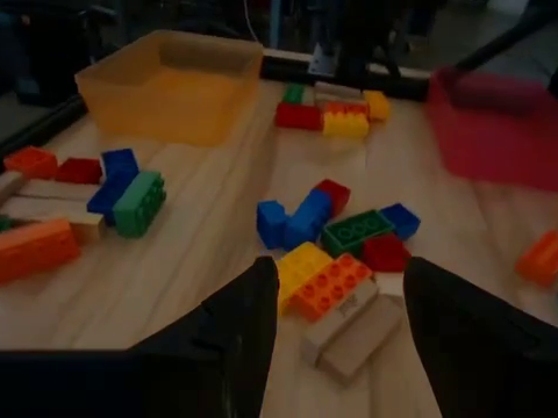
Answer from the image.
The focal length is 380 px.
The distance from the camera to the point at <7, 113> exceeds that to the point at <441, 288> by 219 cm.
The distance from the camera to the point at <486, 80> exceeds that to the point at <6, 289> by 31 cm.
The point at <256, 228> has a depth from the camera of 37 cm.
